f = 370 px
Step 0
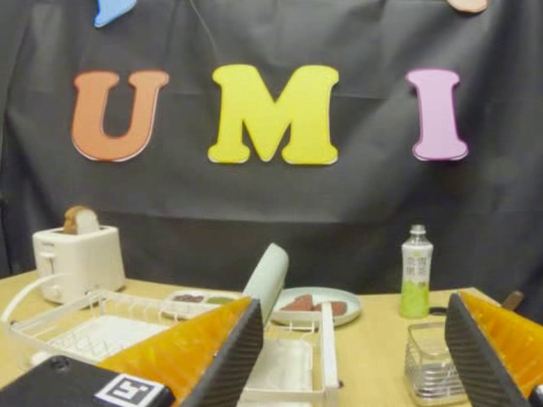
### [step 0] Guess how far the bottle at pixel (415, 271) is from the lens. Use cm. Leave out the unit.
65.5

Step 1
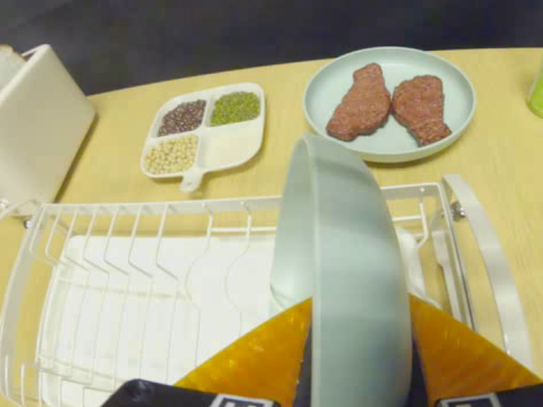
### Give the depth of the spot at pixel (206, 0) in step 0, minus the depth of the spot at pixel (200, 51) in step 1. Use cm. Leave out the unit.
34.3

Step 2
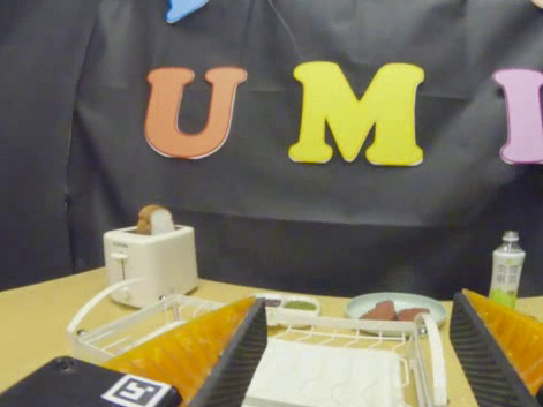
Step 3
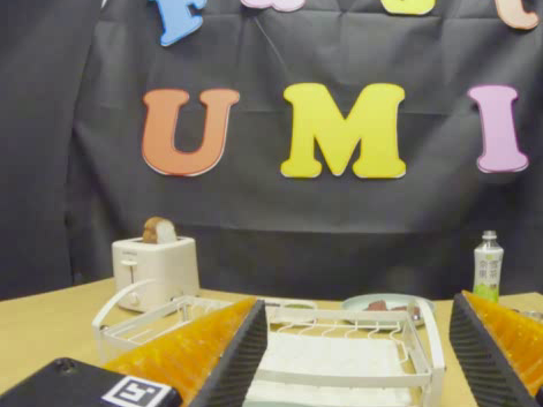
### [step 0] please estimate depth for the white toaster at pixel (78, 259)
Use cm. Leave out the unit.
65.7

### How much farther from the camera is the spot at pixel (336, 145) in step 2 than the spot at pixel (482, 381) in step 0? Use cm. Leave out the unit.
82.8

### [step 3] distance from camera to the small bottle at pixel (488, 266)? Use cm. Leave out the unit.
62.7

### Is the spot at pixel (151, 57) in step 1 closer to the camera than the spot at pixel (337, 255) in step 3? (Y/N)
Y

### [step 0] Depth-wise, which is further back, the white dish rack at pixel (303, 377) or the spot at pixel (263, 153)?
spot at pixel (263, 153)

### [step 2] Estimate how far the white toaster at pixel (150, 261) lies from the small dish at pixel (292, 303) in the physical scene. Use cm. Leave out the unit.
30.5

